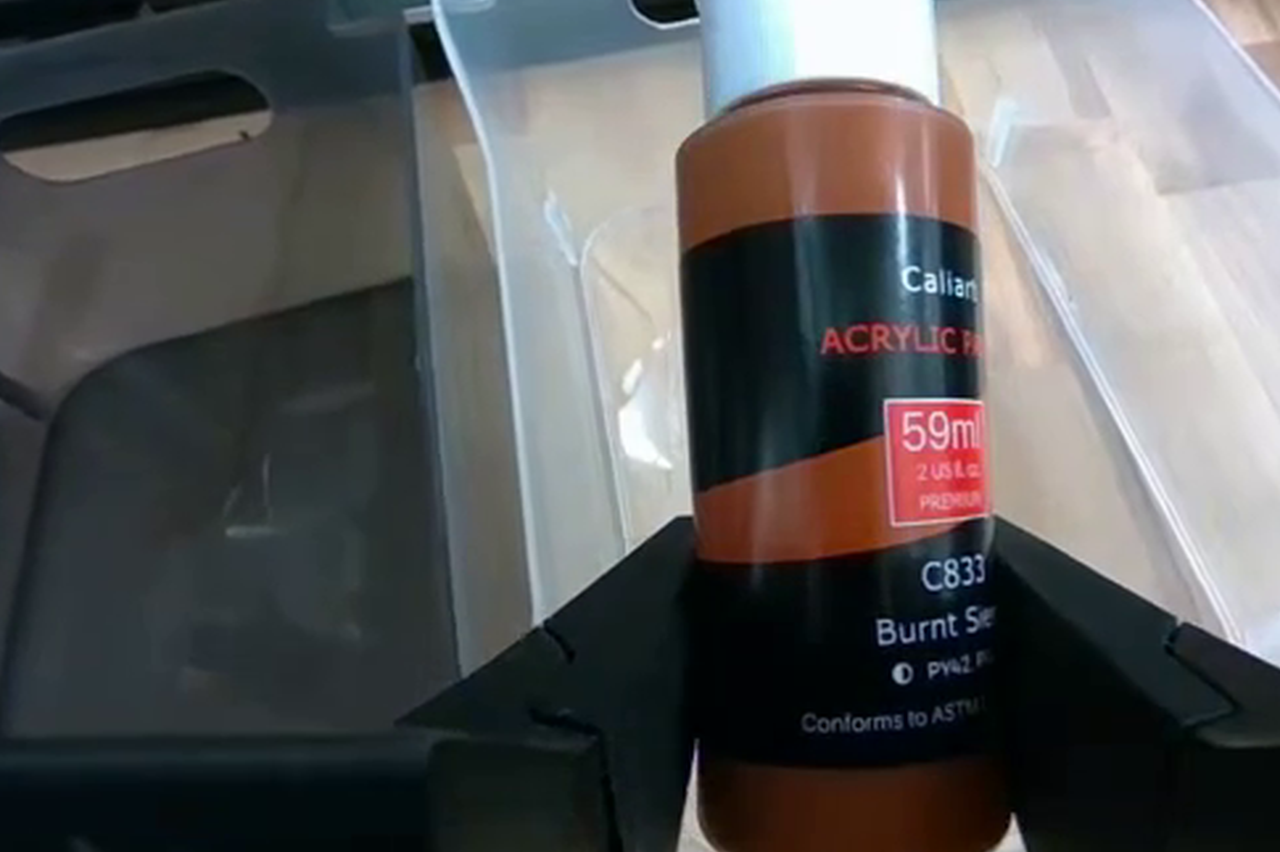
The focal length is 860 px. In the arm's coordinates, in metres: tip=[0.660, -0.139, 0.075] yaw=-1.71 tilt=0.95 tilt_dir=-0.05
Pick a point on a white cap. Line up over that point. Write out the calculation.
White cap: at (811, 11)
Where the gripper would land: (851, 558)
Error right in the picture ≈ -0.001 m
Error up in the picture ≈ 0.040 m
Picture right, in the arm's axes = (cos(yaw), sin(yaw)) = (cos(-1.71), sin(-1.71)) = (-0.139, -0.990)
Picture up, in the arm's axes = (-sin(yaw), cos(yaw)) = (0.990, -0.139)
Move = error right × picture right + error up × picture up = -0.001 × (-0.139, -0.990) + 0.040 × (0.990, -0.139) = (0.040, -0.005) m
Goal = tip + move = (0.660, -0.139) + (0.040, -0.005) = (0.700, -0.144) m
Length of the move = √(0.040² + (-0.005)²) = 0.040 m
Lined up already (within 0.02 m)? 0.040 ≥ 0.02, so no
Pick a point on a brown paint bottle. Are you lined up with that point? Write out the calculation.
Brown paint bottle: at (853, 803)
Where the gripper would land: (851, 558)
Error right in the picture ≈ -0.001 m
Error up in the picture ≈ -0.030 m
Picture right, in the arm's axes = (cos(yaw), sin(yaw)) = (cos(-1.71), sin(-1.71)) = (-0.139, -0.990)
Picture up, in the arm's axes = (-sin(yaw), cos(yaw)) = (0.990, -0.139)
Move = error right × picture right + error up × picture up = -0.001 × (-0.139, -0.990) + (-0.030) × (0.990, -0.139) = (-0.030, 0.005) m
Goal = tip + move = (0.660, -0.139) + (-0.030, 0.005) = (0.630, -0.134) m
Length of the move = √((-0.030)² + 0.005²) = 0.030 m
Lined up (within 0.02 m)? 0.030 ≥ 0.02, so no
